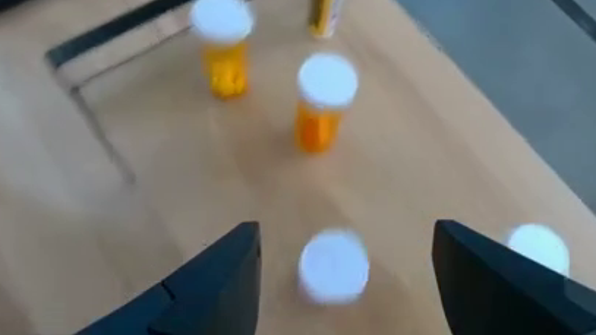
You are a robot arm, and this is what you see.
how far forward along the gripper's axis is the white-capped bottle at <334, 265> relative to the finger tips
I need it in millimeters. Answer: 56 millimeters.
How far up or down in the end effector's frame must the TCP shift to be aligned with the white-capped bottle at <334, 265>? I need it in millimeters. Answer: 44 millimeters down.
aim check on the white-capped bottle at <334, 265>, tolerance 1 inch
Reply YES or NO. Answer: NO.
